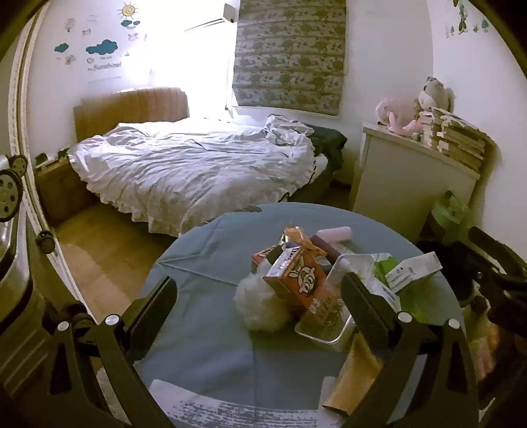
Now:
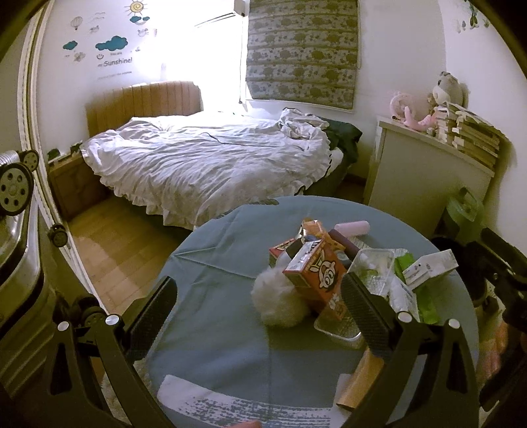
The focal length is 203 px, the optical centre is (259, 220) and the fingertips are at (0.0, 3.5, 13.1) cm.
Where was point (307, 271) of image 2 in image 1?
[286, 277]
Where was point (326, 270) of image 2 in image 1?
[306, 275]
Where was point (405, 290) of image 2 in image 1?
[387, 293]
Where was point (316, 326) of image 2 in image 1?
[297, 331]
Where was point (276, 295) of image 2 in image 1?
[258, 301]
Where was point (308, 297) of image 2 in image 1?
[289, 302]
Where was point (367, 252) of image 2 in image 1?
[349, 257]
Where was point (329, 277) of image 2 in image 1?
[308, 282]
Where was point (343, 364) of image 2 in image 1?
[326, 367]
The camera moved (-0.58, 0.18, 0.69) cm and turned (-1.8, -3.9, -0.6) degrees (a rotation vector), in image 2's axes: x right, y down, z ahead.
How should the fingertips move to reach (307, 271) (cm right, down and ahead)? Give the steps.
Same point in image 1: (286, 277)
Lens distortion: small
Corrected for the turn = (286, 277) rotated by (1.8, 3.9, 0.6) degrees = (299, 271)
Disparity in x = 299 − 307 = -8 px, too small to triangulate
Estimated depth ≈ 18.1 cm
Right of the camera ≈ 4.5 cm
Down from the camera ≈ 4.8 cm
Offset = (right, down, depth) − fingertips = (4.5, 4.8, 18.1) − (0.0, 3.5, 13.1) = (4.5, 1.3, 5.0) cm
Is that point where the fingertips would close? no
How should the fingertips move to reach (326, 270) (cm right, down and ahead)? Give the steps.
Same point in image 1: (306, 275)
Lens distortion: small
Corrected for the turn = (306, 275) rotated by (1.8, 3.9, 0.6) degrees = (320, 270)
Disparity in x = 320 − 326 = -6 px, too small to triangulate
Estimated depth ≈ 19.3 cm
Right of the camera ≈ 6.9 cm
Down from the camera ≈ 5.0 cm
Offset = (right, down, depth) − fingertips = (6.9, 5.0, 19.3) − (0.0, 3.5, 13.1) = (6.9, 1.5, 6.2) cm
Is that point where the fingertips would close? no
